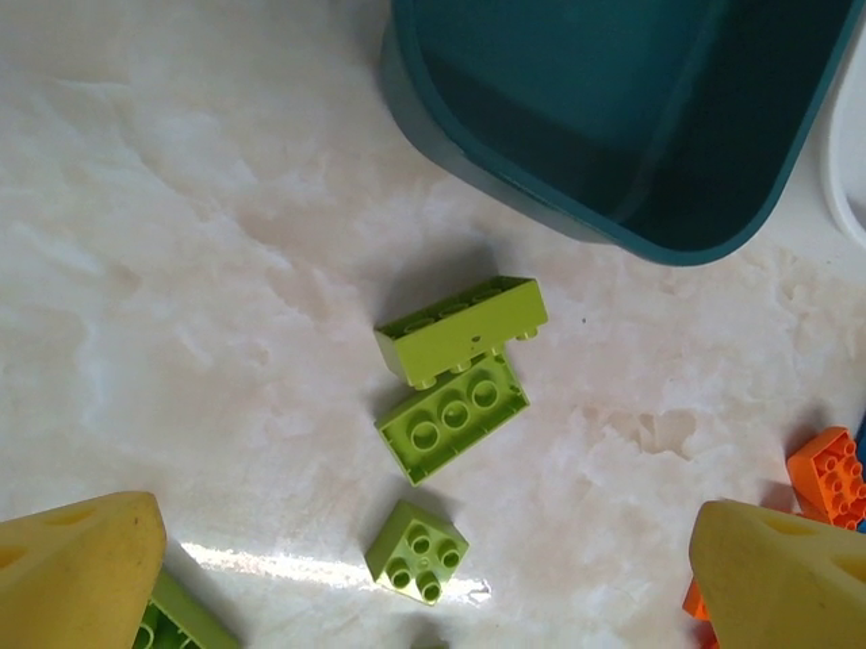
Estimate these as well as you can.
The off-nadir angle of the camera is 21°.
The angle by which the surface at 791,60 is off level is 84°.
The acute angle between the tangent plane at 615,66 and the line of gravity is 89°.
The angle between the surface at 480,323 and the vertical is 89°.
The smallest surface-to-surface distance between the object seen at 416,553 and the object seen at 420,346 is 0.057 metres.
